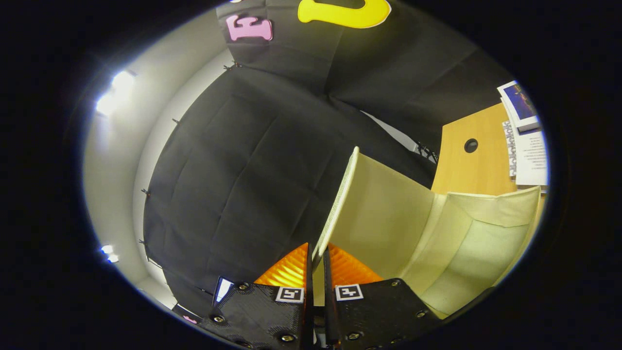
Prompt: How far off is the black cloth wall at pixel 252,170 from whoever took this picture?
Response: 74.0 cm.

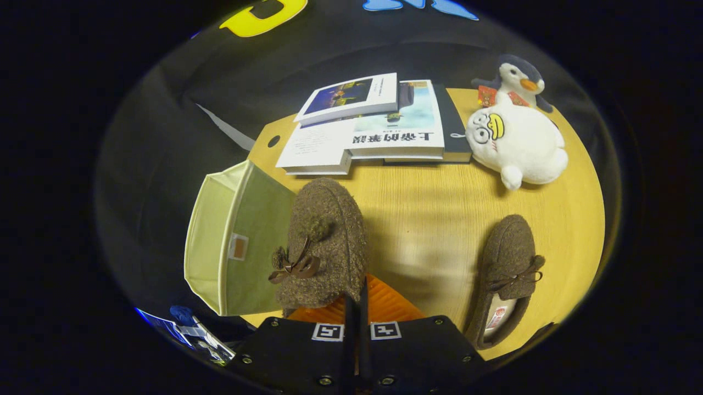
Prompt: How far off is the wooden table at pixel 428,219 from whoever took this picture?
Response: 27.6 cm.

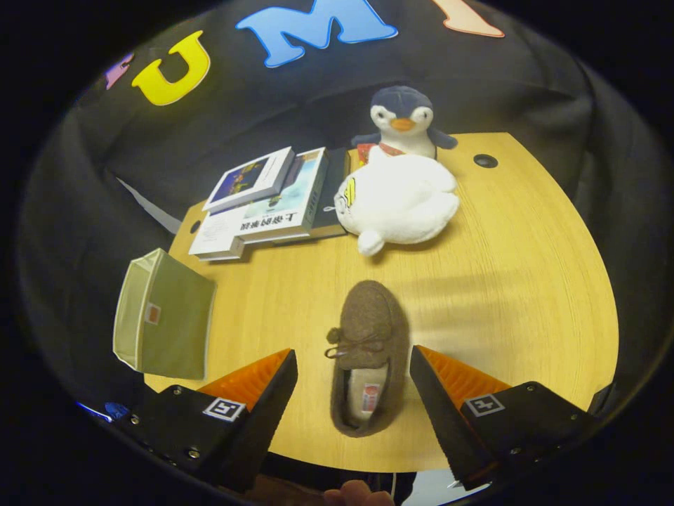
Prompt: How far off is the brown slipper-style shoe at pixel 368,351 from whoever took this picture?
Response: 23.3 cm.

